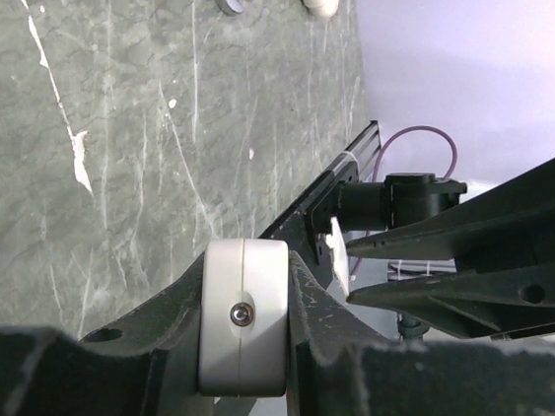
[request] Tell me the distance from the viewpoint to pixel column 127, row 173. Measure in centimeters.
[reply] 24.7 cm.
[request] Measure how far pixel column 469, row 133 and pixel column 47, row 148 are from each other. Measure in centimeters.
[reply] 68.2 cm.
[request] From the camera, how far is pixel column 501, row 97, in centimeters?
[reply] 67.6 cm.
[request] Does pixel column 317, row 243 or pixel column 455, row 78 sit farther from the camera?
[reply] Pixel column 455, row 78.
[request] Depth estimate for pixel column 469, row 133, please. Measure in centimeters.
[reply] 71.9 cm.
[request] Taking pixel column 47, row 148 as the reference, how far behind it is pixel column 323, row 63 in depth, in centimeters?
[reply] 34.2 cm.
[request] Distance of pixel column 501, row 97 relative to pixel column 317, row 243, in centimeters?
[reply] 42.1 cm.
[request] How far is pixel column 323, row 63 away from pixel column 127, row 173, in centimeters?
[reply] 36.9 cm.
